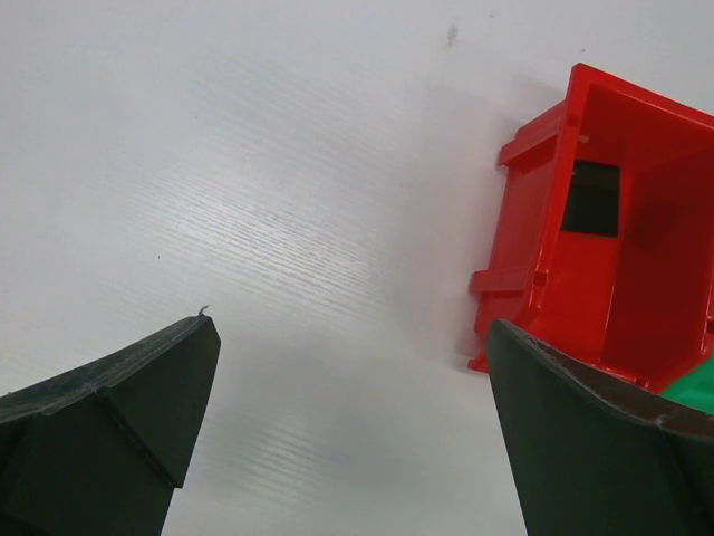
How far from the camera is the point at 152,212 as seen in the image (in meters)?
0.288

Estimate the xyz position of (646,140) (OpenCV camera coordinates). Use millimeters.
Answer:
(188, -83, 309)

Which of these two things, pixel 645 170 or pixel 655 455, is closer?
pixel 655 455

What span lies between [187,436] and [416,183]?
0.235 metres

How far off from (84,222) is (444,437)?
25.7cm

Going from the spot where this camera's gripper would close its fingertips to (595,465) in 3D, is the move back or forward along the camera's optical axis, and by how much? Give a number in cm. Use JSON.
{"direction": "back", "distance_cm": 7.3}

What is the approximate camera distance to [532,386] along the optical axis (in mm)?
106

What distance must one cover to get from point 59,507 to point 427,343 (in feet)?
0.847

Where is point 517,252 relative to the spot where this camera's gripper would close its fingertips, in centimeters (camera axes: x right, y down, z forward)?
(9.7, -2.7, 13.5)

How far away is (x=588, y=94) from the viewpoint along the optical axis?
10.79 inches

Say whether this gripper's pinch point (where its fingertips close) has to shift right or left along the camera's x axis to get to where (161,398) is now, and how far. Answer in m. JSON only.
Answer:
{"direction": "left", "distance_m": 0.042}

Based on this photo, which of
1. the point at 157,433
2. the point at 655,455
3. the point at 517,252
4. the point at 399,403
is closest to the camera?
the point at 655,455

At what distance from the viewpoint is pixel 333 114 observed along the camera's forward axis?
31.4cm

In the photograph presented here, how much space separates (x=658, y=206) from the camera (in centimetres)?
32.8

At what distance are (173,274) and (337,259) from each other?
99mm

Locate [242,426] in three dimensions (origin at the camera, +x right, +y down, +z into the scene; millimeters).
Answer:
(-68, 95, 289)

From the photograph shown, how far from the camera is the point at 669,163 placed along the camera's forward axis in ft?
1.069

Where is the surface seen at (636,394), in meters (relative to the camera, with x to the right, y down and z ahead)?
(0.050, 0.023, 0.085)

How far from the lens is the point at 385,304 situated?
312 mm

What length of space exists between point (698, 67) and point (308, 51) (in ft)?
1.015

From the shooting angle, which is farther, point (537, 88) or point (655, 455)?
point (537, 88)

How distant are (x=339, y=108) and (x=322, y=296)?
122 millimetres

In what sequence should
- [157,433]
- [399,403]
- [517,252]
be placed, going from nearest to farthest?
[157,433] → [517,252] → [399,403]

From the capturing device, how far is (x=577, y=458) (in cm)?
8.3

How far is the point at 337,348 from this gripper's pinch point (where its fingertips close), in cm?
15.8

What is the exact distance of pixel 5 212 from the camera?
0.272 m

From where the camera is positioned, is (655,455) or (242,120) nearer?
(655,455)
